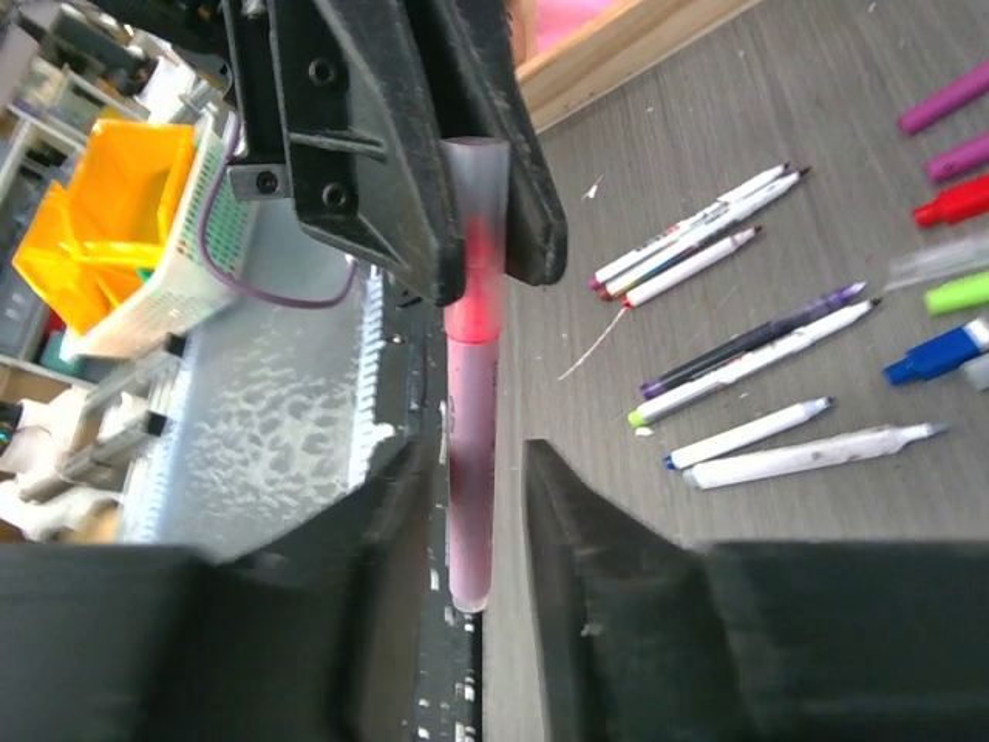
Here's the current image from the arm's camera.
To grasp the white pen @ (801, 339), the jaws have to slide right.
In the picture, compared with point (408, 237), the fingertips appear lower.
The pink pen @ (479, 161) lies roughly 7.0 centimeters from the fingertips.
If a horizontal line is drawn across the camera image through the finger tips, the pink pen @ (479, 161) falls above it.
